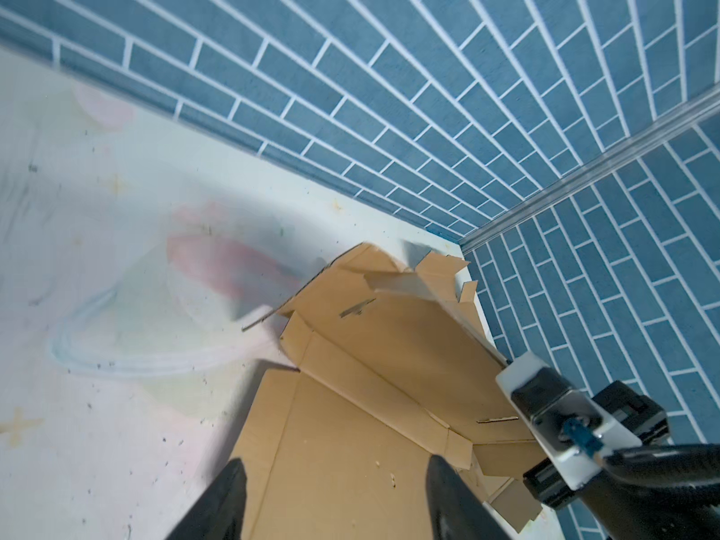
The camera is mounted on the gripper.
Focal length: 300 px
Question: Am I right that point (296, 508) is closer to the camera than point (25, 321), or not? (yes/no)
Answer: no

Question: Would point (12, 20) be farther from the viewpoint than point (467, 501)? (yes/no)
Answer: yes

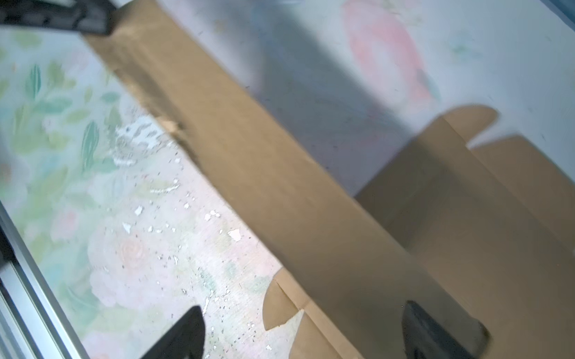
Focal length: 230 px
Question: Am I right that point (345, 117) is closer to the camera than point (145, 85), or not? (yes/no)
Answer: no

